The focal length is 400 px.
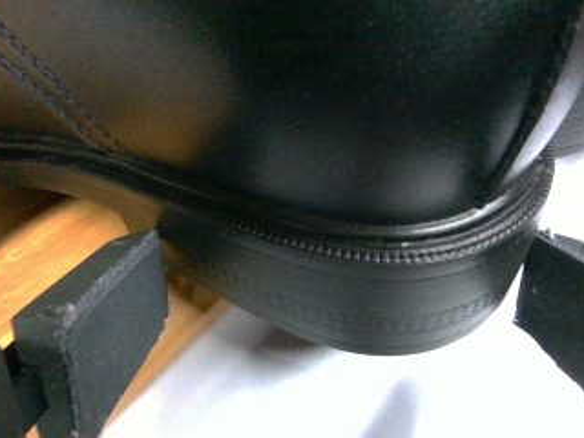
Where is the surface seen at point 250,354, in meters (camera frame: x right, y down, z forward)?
(-0.013, 0.042, 0.122)

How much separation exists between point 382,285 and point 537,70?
43 mm

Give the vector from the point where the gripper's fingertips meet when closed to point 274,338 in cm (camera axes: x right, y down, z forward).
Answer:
(-1.9, 3.0, 1.2)

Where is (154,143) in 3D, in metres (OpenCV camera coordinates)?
(-0.027, -0.015, 0.080)

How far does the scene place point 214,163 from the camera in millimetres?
76

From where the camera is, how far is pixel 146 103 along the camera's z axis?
0.239 ft

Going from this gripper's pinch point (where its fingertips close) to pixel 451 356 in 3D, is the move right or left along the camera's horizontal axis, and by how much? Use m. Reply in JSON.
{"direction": "right", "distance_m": 0.037}

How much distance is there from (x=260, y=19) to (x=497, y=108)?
0.04 m

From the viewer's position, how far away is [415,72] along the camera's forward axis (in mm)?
49

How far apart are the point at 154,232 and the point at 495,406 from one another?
11.0cm

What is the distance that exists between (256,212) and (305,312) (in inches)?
1.04

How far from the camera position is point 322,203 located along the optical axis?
7.1 centimetres

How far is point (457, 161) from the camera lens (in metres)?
0.06

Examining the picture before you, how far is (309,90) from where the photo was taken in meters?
0.06

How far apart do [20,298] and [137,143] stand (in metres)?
0.08

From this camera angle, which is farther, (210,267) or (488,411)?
(488,411)

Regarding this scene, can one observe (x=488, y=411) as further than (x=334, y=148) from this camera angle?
Yes

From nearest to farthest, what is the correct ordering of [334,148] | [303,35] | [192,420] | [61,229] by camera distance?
1. [303,35]
2. [334,148]
3. [192,420]
4. [61,229]

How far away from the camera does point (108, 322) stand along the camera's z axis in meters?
0.07

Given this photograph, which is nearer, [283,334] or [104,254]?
[104,254]

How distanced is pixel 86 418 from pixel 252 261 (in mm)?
39

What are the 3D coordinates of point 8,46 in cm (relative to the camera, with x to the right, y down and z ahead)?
(-5.4, -3.3, 7.7)

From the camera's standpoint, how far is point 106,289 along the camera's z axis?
0.07m

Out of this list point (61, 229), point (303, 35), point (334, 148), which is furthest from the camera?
point (61, 229)

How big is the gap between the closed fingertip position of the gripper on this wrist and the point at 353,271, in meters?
0.04

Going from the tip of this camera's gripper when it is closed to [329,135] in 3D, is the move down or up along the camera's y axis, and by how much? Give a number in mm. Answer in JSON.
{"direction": "up", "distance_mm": 22}

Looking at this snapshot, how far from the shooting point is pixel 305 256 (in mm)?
73
